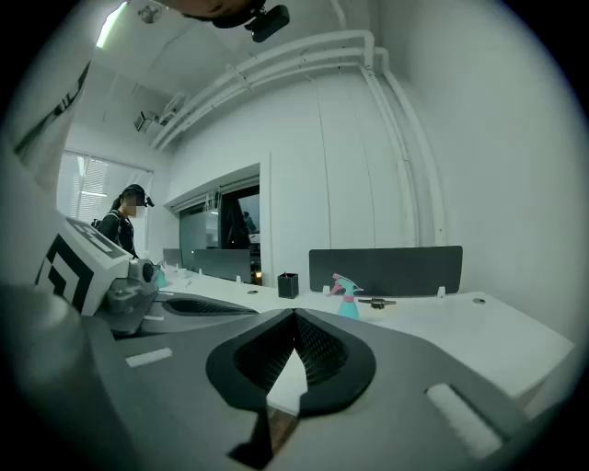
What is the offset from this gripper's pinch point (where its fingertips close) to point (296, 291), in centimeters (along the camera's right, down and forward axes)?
(1.8, 23.3, 60.9)

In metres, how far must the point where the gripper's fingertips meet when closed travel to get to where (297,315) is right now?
0.015

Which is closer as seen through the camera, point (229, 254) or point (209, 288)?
point (209, 288)

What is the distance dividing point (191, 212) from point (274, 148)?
1835 millimetres

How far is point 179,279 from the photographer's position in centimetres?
95.0

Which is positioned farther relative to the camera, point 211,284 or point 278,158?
point 278,158

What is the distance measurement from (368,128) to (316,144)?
1.404 ft

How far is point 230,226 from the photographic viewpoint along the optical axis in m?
1.717

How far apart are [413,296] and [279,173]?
3.948ft

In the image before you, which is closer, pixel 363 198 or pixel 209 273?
pixel 363 198

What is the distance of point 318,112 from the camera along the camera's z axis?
948 millimetres

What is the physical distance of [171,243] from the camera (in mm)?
2057

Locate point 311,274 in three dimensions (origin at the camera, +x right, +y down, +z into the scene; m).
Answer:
(0.090, 0.196, 0.723)

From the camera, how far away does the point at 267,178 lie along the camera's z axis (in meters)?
1.088

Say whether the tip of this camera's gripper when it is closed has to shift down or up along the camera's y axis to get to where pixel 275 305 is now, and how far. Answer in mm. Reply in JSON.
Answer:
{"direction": "down", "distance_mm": 263}

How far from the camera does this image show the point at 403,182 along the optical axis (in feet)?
2.242

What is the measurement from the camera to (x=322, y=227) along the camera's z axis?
3.122 feet

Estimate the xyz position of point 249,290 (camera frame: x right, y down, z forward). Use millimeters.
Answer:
(-276, 323, 804)

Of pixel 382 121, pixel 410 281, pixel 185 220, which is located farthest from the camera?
pixel 185 220

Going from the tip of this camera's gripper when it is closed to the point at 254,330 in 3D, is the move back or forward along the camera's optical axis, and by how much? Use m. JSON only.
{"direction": "back", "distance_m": 0.038}

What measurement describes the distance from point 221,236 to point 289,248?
104.1cm

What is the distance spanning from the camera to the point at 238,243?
176.0 centimetres

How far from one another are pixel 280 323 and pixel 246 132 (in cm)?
172.5

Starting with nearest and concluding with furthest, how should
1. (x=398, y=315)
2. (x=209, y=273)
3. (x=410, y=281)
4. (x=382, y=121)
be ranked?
1. (x=398, y=315)
2. (x=410, y=281)
3. (x=382, y=121)
4. (x=209, y=273)

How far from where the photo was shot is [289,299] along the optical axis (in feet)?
2.205

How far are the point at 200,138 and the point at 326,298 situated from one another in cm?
257.2

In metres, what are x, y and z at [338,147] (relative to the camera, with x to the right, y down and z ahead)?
(0.325, -0.676, 0.903)
